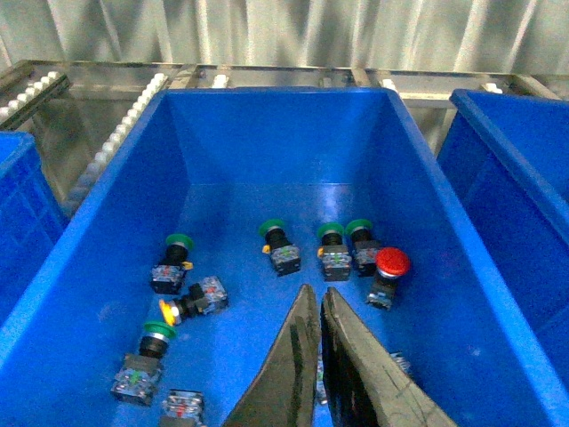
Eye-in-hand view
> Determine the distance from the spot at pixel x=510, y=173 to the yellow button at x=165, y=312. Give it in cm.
about 40.9 cm
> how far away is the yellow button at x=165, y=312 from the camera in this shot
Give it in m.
about 0.408 m
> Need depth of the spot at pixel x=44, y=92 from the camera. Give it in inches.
about 35.1 in
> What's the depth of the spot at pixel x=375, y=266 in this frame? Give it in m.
about 0.455 m
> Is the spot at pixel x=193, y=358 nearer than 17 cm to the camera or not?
no
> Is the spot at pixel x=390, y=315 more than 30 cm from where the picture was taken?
yes
